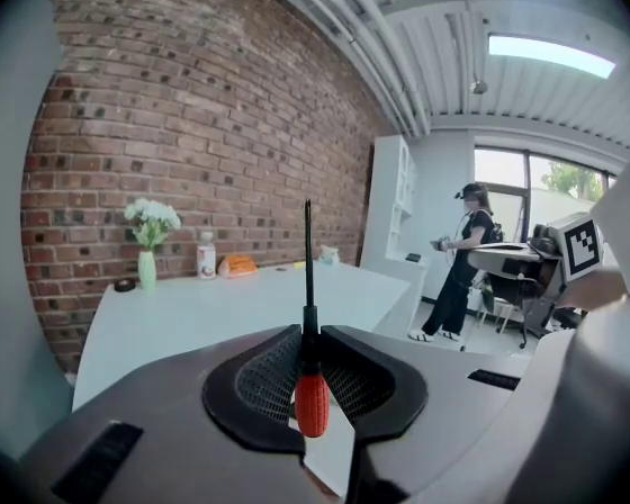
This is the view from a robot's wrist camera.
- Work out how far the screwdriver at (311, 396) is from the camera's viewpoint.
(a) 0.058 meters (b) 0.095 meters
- b
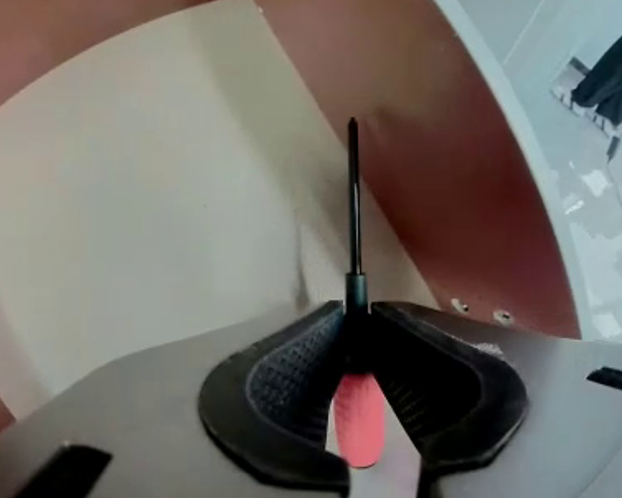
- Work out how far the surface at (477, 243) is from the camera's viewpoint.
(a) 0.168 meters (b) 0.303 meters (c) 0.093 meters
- c
